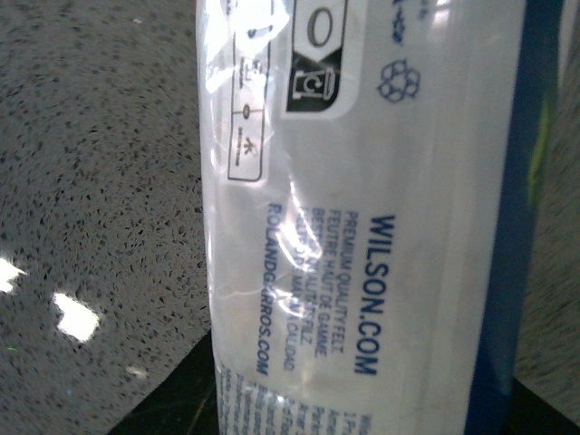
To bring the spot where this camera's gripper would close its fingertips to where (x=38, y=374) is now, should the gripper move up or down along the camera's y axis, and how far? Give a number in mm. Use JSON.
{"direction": "down", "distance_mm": 45}

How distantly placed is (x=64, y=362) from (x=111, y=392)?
0.080ft

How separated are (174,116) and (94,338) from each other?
101 mm

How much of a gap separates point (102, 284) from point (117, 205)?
0.113 feet

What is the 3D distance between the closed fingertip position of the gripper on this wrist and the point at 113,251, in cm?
9.9

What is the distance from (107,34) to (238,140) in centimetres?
12.4

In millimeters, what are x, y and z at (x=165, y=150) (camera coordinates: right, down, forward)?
(-52, -30, 150)

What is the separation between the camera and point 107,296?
0.506 ft

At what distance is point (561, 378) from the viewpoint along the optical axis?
0.138 metres

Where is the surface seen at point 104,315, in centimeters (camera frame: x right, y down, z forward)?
(-8.0, 4.1, 15.4)

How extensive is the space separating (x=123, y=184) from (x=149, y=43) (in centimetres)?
5.9

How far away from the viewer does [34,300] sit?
15.5 centimetres

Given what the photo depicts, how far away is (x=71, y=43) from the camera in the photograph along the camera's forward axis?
15.0cm

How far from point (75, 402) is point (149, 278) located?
6.5 cm

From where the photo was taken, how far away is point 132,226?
153 millimetres

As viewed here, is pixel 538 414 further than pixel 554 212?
No

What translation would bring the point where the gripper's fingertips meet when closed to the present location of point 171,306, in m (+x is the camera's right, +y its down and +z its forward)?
(-0.058, 0.014, 0.052)

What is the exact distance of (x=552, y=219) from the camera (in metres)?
0.138

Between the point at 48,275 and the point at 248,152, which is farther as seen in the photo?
the point at 48,275

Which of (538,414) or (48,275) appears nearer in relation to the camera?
(538,414)

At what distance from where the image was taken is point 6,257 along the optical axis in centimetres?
15.5

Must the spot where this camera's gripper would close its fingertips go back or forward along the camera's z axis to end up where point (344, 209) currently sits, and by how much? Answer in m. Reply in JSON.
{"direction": "back", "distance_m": 0.041}

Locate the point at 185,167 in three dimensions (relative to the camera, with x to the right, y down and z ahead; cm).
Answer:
(-4.4, -2.3, 15.1)

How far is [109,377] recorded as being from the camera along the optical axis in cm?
15.5

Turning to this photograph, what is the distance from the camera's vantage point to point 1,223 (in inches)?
6.08
